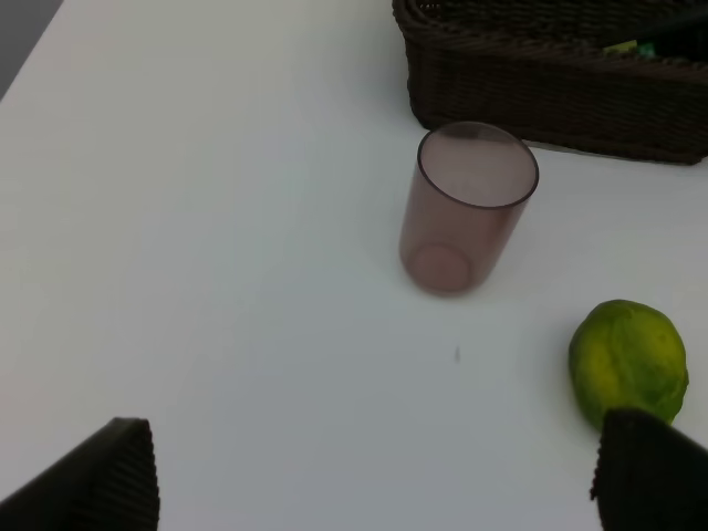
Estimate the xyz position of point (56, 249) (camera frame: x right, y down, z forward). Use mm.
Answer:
(-190, -13, 425)

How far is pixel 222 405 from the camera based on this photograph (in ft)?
1.233

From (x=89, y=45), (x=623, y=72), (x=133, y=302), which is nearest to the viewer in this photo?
(x=133, y=302)

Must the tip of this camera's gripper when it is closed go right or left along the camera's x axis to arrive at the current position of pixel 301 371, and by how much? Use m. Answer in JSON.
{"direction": "left", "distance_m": 0.038}

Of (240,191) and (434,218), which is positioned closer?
(434,218)

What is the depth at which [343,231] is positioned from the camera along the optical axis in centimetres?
45.8

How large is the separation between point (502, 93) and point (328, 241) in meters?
0.167

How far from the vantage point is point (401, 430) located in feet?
1.238

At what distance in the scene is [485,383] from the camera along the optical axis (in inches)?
15.78

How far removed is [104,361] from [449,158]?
0.230 meters

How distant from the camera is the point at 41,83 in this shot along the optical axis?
509mm

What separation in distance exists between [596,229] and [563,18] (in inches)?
8.23

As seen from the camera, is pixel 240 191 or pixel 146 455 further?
pixel 240 191

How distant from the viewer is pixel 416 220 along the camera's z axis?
39.1 centimetres

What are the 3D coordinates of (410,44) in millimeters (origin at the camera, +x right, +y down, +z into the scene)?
(35, -157, 469)

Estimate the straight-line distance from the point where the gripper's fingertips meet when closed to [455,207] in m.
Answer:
0.246

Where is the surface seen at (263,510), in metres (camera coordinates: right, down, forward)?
(-0.049, 0.122, 0.344)

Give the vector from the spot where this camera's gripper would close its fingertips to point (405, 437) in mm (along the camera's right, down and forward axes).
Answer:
(22, 63, 251)

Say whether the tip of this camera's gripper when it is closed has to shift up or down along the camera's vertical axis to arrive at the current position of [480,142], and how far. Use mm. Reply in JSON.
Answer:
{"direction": "up", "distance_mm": 105}

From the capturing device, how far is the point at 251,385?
1.261 feet

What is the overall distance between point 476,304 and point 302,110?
0.210m

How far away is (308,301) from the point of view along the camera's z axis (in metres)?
0.422

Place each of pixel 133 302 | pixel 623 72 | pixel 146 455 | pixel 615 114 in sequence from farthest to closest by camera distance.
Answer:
pixel 615 114 > pixel 623 72 > pixel 133 302 > pixel 146 455

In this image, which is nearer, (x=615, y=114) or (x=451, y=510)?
(x=451, y=510)

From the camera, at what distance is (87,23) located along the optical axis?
0.556 m

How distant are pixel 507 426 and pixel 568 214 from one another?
0.594 feet

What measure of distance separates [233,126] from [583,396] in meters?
0.310
